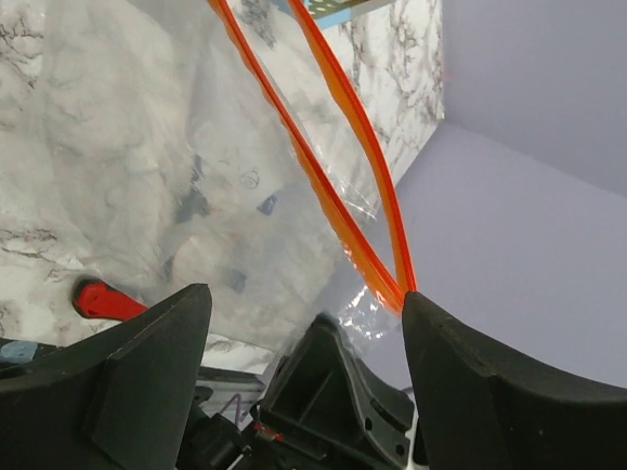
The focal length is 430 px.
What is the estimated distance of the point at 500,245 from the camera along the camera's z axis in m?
0.887

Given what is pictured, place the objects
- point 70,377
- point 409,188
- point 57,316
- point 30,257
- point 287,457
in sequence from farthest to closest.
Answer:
point 409,188 > point 57,316 > point 30,257 > point 287,457 > point 70,377

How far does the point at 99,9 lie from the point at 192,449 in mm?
532

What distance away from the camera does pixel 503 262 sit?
875 mm

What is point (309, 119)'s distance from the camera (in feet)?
1.867

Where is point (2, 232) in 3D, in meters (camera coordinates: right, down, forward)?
(-0.240, -0.002, 0.326)

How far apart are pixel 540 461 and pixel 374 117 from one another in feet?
2.302

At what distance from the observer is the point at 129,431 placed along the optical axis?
0.082 metres

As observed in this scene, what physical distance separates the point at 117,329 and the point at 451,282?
869 mm

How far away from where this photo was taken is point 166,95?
0.378 m

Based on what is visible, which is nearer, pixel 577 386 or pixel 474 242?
pixel 577 386

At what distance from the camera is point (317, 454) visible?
0.897 ft

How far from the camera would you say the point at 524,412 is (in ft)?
0.174

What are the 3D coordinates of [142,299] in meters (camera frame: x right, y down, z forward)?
(-0.197, 0.074, 0.488)

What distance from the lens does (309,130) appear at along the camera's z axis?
582 millimetres

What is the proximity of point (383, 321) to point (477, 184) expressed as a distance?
0.779 meters

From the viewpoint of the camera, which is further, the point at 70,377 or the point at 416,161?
the point at 416,161

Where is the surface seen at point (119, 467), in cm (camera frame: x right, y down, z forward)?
(-3.6, 4.3, 7.9)

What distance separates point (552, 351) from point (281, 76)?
28.02 inches

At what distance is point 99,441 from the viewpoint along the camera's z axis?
2.78 inches

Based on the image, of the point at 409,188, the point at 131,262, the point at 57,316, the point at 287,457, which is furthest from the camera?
the point at 409,188

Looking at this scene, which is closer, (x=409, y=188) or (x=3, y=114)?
(x=3, y=114)

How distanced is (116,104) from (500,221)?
2.610 ft
